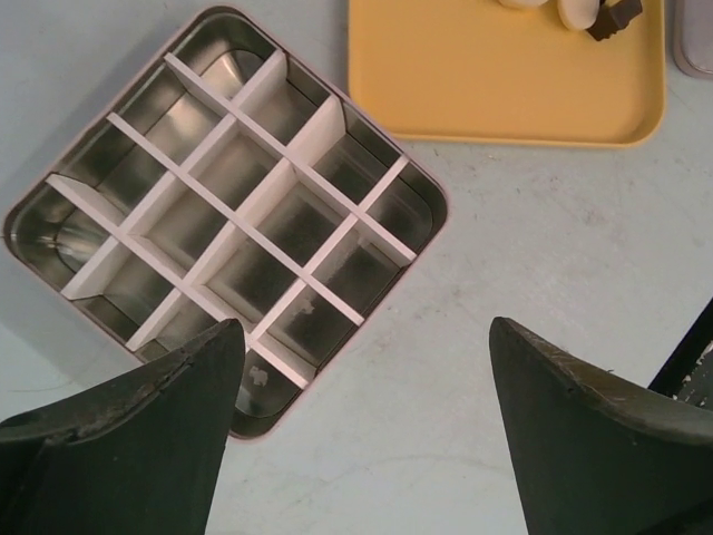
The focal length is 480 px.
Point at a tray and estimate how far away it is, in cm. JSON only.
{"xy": [304, 205], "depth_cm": 31.5}
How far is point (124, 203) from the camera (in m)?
0.305
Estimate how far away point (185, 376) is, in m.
0.104
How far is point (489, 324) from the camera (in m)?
0.327
